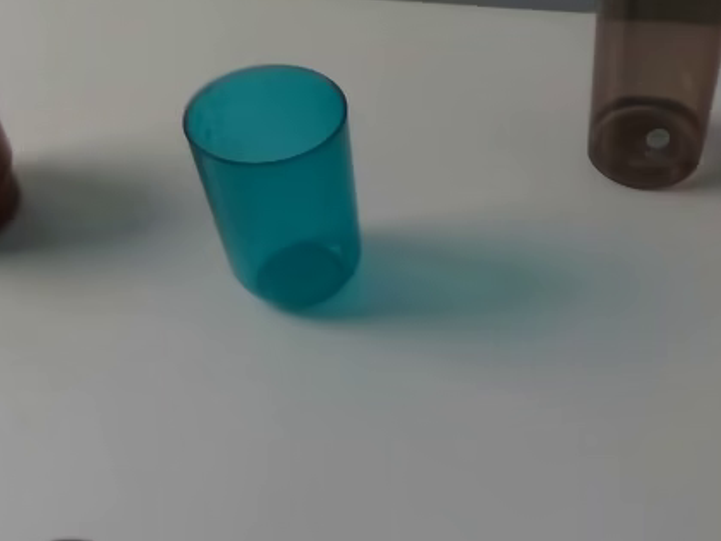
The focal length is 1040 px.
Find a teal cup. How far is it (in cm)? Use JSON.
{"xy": [275, 182], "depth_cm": 44.5}
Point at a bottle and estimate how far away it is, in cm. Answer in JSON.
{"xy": [665, 30], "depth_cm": 49.6}
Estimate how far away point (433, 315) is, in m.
0.50
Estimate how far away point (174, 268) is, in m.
0.52
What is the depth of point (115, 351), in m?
0.48
